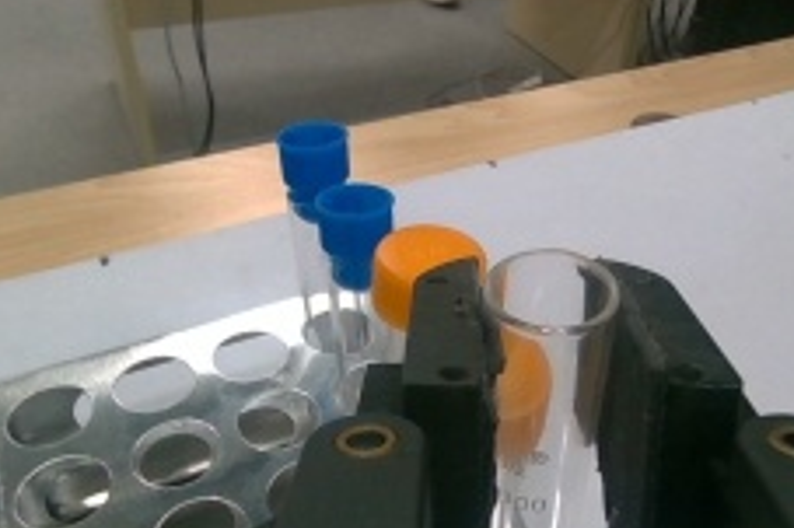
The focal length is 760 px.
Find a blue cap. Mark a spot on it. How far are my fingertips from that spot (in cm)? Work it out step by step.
Where the fingertips would meet: at (525, 328), depth: about 11.2 cm
Blue cap: at (351, 204), depth: about 15.9 cm
Ahead = object depth - fingertip depth = 15.9 - 11.2 = 4.7 cm
Right of the fingertips: about -3.2 cm
Down from the fingertips: about -2.5 cm
Total distance = sqrt(ahead^2 + right^2 + down^2) = sqrt(4.7^2 + (-3.2)^2 + (-2.5)^2) = 6.2 cm
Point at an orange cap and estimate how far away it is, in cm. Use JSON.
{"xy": [424, 246], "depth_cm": 13.3}
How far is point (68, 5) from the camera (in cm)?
233.2
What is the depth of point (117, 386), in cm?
18.1
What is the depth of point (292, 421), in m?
0.177
